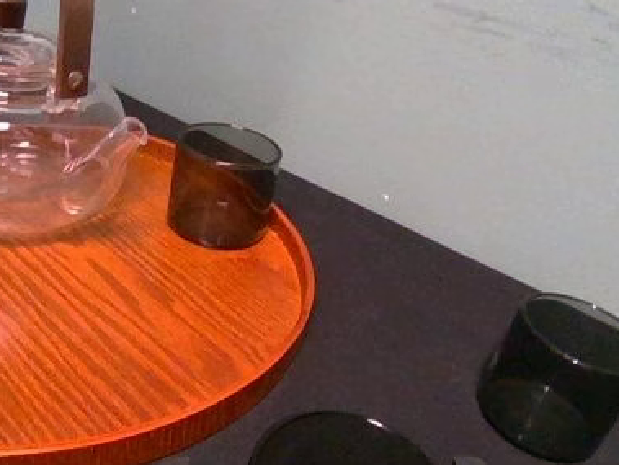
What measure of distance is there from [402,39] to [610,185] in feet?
0.600

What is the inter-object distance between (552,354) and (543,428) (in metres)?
0.040

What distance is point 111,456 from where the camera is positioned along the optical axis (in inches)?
9.35

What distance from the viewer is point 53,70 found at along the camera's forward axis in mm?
344

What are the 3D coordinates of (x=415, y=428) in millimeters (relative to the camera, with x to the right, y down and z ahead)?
(52, 96, 310)

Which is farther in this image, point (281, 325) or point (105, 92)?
point (105, 92)

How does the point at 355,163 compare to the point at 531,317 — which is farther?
the point at 355,163

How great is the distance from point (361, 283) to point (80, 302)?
0.588 ft

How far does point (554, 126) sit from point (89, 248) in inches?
12.60

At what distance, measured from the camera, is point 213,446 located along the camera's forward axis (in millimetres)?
268

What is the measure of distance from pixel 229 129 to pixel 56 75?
0.122 meters

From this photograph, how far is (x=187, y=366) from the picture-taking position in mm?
303

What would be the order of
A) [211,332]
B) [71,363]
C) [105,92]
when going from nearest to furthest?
[71,363] < [211,332] < [105,92]

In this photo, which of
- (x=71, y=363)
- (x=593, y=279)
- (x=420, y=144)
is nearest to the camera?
(x=71, y=363)

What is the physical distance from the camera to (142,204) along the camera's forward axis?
1.430ft

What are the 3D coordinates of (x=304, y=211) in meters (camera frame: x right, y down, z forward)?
(-0.004, -0.016, 0.502)

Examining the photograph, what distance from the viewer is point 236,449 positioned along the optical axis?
0.269 metres

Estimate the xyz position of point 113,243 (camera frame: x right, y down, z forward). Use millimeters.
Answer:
(-118, 7, 385)

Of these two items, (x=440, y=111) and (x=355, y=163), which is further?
(x=355, y=163)

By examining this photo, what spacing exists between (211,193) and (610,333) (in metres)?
0.236

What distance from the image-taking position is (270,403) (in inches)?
11.84

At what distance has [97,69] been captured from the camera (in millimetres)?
668

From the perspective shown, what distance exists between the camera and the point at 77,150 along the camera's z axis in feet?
1.152
